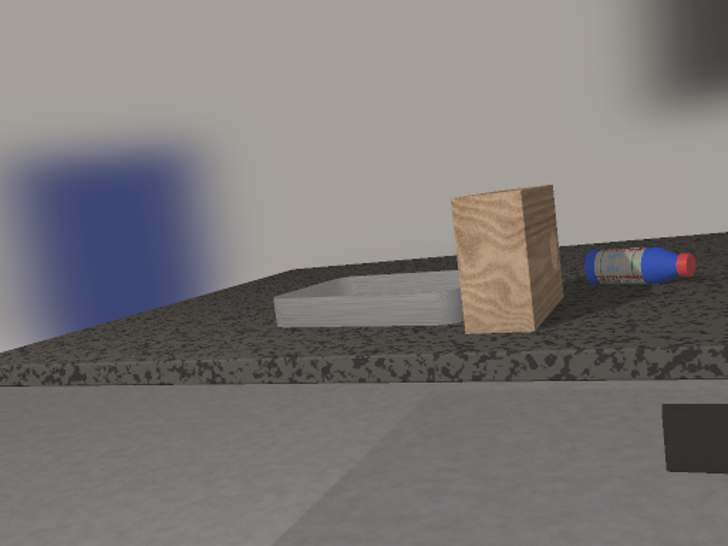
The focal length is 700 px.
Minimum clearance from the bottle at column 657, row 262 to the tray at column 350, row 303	11.4 cm
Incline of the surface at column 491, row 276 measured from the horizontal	90°
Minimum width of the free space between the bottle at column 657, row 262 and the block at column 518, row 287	8.6 cm
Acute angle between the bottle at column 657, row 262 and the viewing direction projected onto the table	43°
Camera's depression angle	6°
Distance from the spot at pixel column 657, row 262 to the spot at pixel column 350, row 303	41.4 cm
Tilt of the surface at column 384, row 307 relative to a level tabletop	90°
